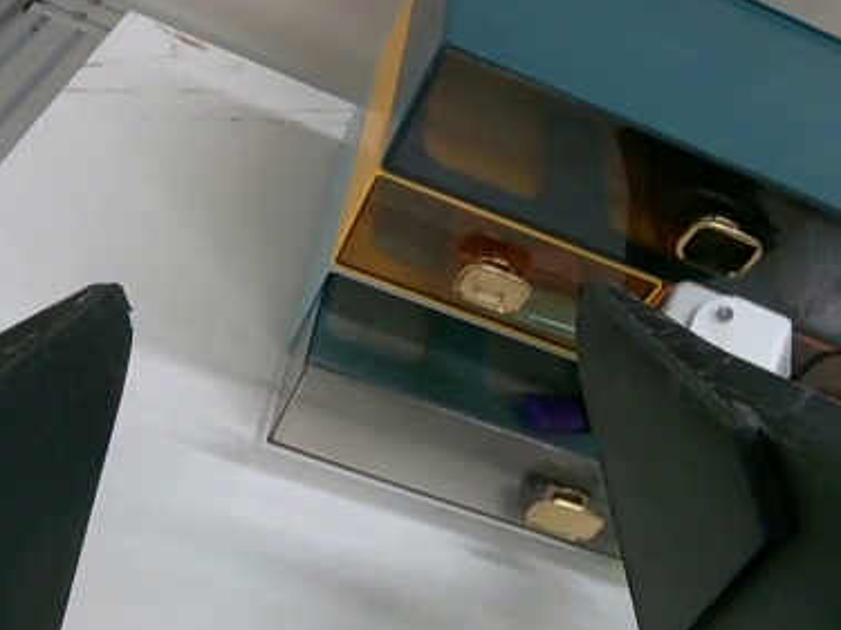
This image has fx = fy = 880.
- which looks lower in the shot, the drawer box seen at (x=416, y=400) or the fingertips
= the drawer box seen at (x=416, y=400)
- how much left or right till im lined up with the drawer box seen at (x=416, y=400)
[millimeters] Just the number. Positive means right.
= +28
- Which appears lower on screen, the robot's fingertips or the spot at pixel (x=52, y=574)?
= the spot at pixel (x=52, y=574)
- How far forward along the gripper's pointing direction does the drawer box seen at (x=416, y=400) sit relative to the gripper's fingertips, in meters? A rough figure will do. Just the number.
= 0.16
